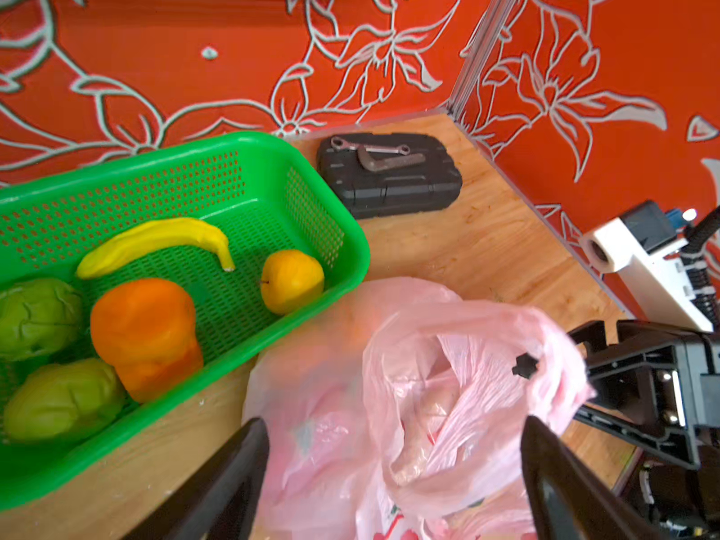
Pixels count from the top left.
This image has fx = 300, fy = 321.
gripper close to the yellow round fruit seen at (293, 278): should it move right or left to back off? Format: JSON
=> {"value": "right"}
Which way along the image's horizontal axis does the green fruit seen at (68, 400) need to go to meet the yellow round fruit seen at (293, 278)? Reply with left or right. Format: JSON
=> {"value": "right"}
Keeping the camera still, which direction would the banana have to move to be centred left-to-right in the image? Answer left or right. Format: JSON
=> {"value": "right"}
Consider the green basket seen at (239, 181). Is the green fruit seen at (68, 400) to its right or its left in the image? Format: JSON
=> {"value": "left"}
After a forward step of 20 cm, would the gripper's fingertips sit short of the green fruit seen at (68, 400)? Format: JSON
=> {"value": false}
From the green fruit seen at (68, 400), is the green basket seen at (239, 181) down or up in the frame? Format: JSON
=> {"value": "up"}
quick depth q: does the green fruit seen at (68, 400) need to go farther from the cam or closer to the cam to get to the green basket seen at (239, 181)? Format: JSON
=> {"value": "farther"}
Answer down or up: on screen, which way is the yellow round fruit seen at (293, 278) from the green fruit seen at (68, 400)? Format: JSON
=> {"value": "up"}
